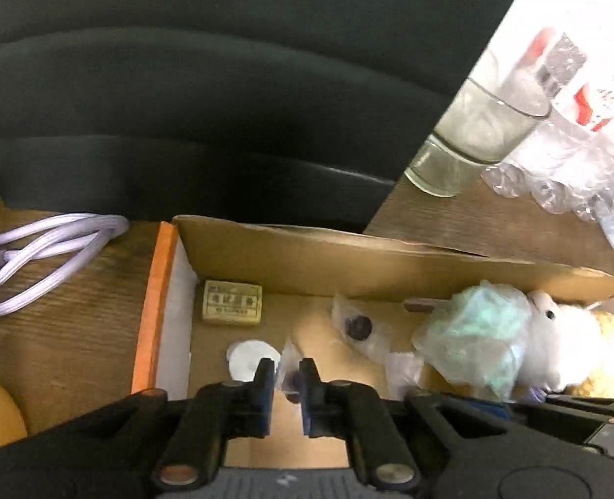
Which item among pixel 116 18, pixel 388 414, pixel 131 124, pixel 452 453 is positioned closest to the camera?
pixel 452 453

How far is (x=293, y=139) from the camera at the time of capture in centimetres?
16.2

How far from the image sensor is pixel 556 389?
0.172m

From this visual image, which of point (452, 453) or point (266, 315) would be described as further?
point (266, 315)

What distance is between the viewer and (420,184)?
0.266m

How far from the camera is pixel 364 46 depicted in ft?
0.379

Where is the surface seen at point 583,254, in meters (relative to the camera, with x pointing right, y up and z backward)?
(0.273, 0.001, -0.289)

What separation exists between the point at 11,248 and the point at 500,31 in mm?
366

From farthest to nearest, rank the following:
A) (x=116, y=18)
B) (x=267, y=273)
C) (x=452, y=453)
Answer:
(x=267, y=273) > (x=116, y=18) > (x=452, y=453)

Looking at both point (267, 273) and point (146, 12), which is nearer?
point (146, 12)

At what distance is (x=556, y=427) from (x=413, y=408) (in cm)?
10.1

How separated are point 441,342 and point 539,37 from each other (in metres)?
0.226

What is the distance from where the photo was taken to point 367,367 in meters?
0.198

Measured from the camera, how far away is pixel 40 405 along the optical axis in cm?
15.1

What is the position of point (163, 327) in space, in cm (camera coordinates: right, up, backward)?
(-5.3, -2.8, -12.7)

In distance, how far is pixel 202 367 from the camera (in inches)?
7.09

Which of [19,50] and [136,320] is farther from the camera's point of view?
[136,320]

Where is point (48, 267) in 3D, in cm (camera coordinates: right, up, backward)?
(-15.7, -0.8, -18.5)

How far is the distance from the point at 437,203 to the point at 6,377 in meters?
0.318

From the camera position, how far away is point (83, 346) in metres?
0.172

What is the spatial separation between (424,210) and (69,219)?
0.796 feet

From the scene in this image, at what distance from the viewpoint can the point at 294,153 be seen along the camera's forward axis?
171 mm

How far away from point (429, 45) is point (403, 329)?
6.14 inches
